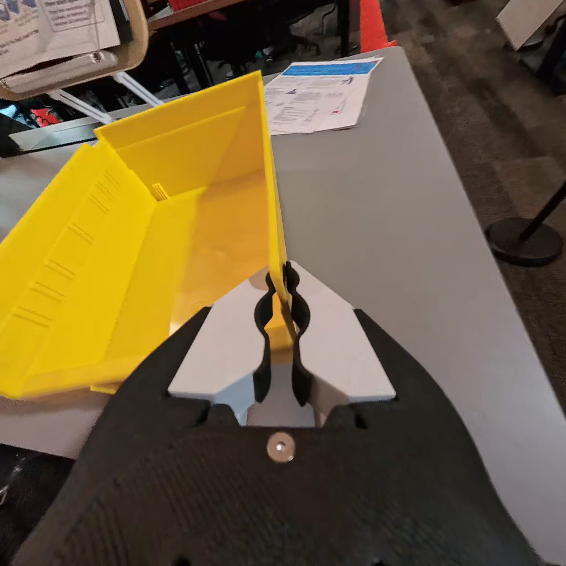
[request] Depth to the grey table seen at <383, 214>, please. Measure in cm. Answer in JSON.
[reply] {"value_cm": 25.1}
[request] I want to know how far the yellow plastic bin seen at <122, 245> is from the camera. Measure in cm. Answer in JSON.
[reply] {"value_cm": 27.4}
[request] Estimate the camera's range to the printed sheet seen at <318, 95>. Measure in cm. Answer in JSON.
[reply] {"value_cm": 44.4}
